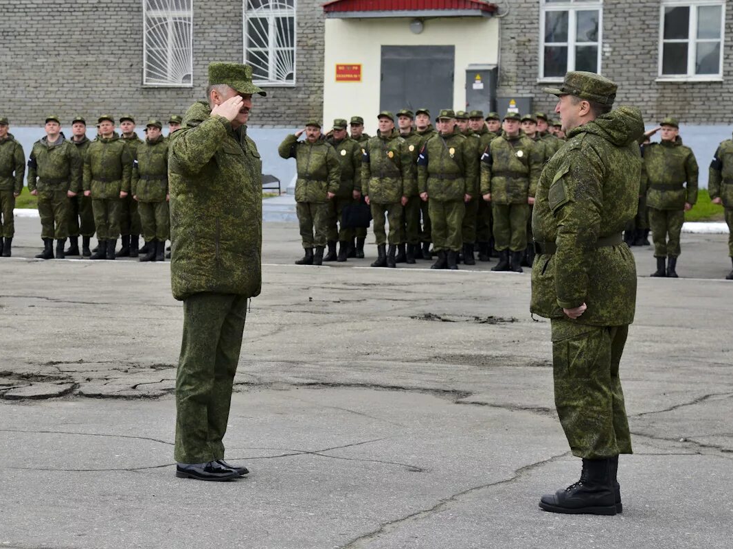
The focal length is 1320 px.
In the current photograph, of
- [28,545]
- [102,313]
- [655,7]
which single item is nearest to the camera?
[28,545]

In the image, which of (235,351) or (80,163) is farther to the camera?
(80,163)

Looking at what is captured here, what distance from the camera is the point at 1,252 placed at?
741 inches

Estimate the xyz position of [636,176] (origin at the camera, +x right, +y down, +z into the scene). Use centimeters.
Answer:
(119, -43, 580)

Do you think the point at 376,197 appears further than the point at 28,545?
Yes

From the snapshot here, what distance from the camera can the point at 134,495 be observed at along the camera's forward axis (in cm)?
578

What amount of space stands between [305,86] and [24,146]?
7485mm

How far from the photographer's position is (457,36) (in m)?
28.2

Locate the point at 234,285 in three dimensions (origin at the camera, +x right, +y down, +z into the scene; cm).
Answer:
(-61, 5, 614)

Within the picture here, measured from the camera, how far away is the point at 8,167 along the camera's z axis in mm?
18606

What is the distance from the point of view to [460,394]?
860 centimetres

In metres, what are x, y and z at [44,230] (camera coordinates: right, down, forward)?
(-4.57, -0.62, 18.70)

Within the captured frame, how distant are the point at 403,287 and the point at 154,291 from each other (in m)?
2.89

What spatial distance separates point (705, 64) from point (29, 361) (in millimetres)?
20742

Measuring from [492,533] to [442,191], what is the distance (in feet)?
42.3

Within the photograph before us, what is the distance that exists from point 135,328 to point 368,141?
8028mm

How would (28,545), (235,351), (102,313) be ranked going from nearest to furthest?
(28,545) → (235,351) → (102,313)

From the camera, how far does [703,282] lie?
1620 cm

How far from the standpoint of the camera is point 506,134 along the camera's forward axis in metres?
17.6

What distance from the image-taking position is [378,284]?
1556 centimetres

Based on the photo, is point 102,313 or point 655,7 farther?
point 655,7

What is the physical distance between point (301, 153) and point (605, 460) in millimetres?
13445

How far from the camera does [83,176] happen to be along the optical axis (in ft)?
62.0
